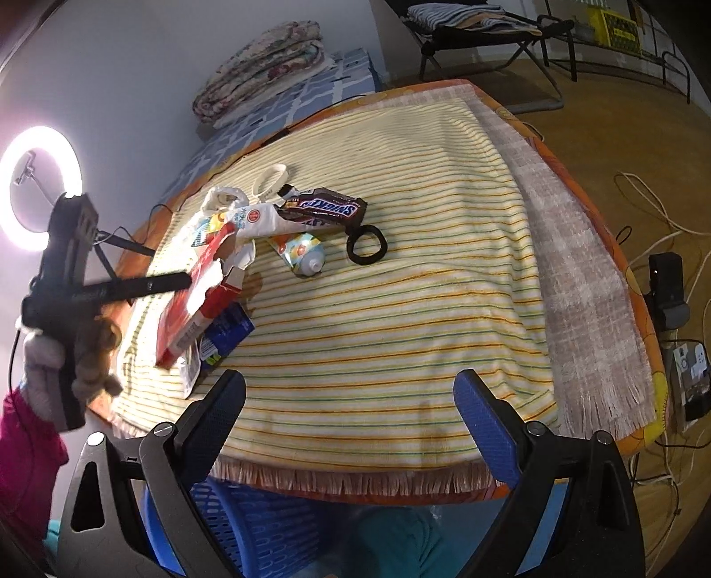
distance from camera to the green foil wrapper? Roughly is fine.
I can't tell, because I don't see any green foil wrapper.
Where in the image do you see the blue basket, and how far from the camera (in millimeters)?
(266, 519), 248 mm
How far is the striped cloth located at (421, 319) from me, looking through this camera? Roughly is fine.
The depth is 181 mm.
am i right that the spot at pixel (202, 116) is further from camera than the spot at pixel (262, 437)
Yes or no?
Yes.
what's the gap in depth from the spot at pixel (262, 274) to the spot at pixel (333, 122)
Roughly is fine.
Looks like 121 mm.
